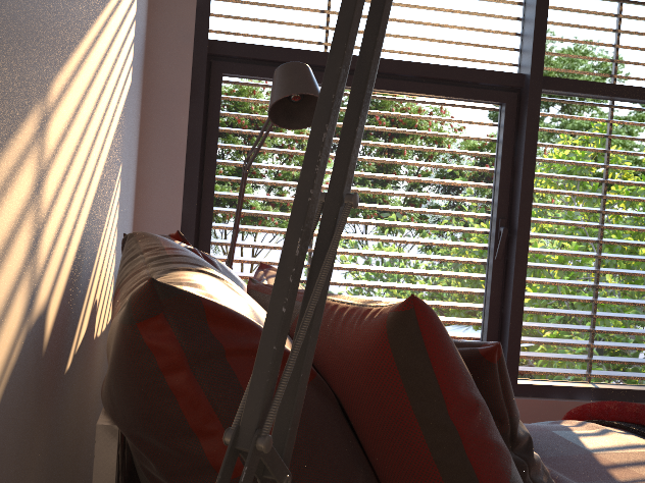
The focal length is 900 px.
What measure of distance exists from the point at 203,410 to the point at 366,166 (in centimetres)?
299

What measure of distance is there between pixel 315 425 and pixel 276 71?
1894 millimetres

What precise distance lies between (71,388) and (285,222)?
239 centimetres

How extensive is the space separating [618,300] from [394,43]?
1.59 m

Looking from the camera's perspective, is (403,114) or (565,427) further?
(403,114)

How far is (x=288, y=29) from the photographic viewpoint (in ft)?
13.0

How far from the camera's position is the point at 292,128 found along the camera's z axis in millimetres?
2987

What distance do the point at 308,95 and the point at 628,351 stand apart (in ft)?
7.15

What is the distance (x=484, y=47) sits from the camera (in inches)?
162

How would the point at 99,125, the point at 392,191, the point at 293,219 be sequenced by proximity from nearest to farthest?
1. the point at 293,219
2. the point at 99,125
3. the point at 392,191

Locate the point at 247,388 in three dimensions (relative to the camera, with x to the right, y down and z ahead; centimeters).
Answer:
(-4, 7, 45)

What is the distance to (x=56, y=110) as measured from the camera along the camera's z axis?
3.91 ft

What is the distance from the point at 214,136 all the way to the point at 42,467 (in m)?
2.70

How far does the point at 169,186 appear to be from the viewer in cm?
372

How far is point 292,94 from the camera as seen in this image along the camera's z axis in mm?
2823

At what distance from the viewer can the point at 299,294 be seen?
5.27ft

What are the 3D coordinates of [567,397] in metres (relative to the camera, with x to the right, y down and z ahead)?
(1.11, 0.71, 4.07)

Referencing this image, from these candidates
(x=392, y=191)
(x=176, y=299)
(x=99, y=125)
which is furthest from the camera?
(x=392, y=191)

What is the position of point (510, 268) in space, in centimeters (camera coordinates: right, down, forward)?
(85, 12, 406)

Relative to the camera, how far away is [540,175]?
13.7 ft

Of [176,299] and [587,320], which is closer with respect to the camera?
[176,299]

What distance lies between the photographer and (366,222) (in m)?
4.04

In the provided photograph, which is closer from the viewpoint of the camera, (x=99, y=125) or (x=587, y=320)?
(x=99, y=125)
